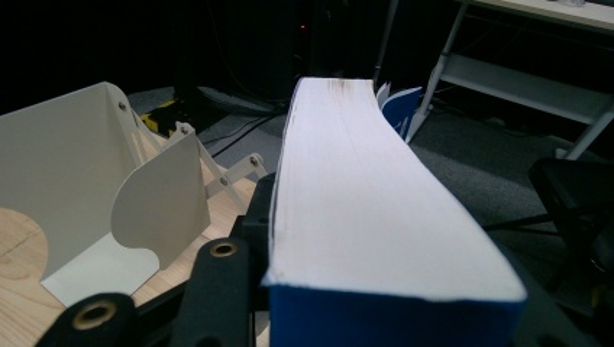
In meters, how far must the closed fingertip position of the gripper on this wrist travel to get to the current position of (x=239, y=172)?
0.185

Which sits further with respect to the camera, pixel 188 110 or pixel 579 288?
pixel 188 110

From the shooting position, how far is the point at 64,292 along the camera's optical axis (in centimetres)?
31.5

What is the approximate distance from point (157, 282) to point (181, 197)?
106mm

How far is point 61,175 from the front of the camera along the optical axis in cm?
29.6

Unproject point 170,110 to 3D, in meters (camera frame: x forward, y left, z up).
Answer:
(1.556, 0.675, 0.311)

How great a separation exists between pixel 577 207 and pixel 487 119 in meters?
1.297

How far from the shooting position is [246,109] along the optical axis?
1.718 meters

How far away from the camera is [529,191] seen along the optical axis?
1.470 meters

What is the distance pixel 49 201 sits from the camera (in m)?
0.296

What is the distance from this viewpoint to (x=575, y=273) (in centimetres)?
105.0

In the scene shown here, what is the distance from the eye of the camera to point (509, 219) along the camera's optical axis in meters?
1.331

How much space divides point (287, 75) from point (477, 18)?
36.93 inches

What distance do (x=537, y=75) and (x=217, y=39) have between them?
153.4cm

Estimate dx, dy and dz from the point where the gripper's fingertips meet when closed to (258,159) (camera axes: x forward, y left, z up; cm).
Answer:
(15.1, 4.9, 1.8)

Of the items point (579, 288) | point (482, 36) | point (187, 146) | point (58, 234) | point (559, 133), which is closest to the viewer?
point (187, 146)

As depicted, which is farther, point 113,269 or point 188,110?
point 188,110

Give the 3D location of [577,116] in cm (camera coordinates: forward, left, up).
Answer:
(150.0, -130.0, 27.4)

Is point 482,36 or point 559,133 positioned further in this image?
point 559,133

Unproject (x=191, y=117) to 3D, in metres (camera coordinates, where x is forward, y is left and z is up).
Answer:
(1.602, 0.584, 0.283)

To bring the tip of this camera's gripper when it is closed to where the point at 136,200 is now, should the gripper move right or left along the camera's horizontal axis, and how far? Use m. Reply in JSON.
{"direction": "left", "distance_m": 0.146}

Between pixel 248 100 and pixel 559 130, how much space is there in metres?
1.739

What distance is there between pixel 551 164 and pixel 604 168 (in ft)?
0.503

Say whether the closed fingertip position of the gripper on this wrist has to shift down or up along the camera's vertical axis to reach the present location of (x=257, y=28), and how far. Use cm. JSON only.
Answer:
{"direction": "up", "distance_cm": 64.1}

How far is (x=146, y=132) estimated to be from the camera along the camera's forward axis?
0.317 meters

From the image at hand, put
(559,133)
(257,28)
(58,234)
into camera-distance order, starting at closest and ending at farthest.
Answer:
(58,234) < (257,28) < (559,133)

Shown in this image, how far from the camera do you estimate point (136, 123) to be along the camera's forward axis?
315mm
